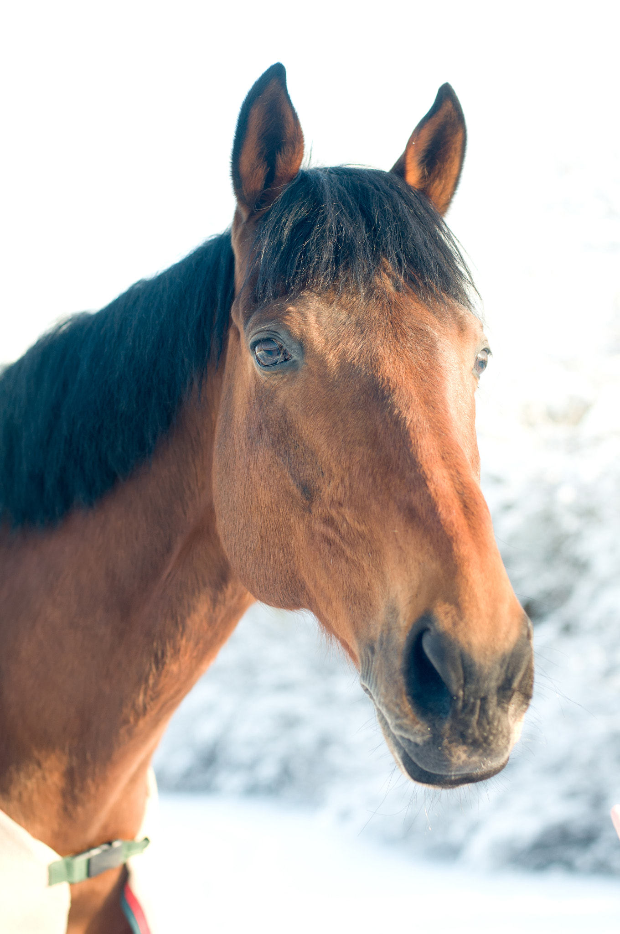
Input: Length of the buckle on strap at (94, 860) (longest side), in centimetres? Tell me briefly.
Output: At its longest, the buckle on strap at (94, 860) measures roughly 11.0 centimeters.
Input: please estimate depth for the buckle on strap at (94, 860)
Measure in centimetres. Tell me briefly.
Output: The camera is separated from the buckle on strap at (94, 860) by 77.5 centimeters.
